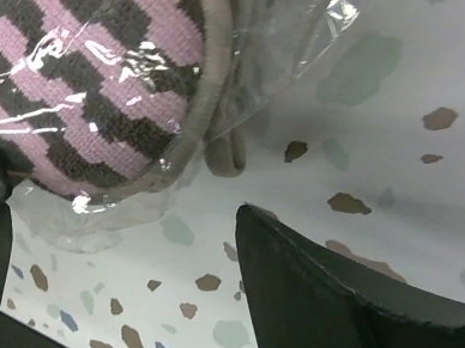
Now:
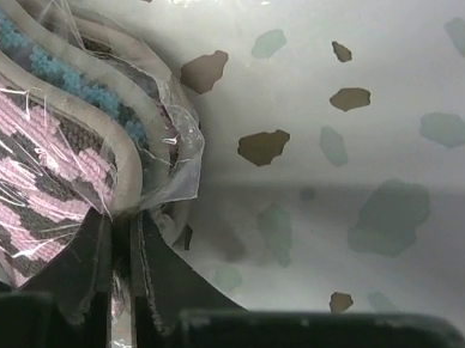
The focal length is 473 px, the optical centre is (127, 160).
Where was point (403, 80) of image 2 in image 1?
out of view
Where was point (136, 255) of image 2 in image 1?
on the gripper
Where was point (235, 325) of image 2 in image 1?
on the gripper
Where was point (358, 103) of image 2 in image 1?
out of view
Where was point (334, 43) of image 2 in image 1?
out of view
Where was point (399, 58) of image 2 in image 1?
out of view
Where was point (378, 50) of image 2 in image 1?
out of view
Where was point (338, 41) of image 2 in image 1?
out of view
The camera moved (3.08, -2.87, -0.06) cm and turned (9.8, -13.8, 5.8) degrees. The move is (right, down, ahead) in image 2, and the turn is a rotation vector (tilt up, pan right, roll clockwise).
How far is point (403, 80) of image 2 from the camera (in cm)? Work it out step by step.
In image 1: out of view, so can't triangulate
Estimated depth ≈ 11.1 cm
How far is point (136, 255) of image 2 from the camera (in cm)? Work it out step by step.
In image 1: it moves with the camera, so can't triangulate
Estimated depth ≈ 10.2 cm
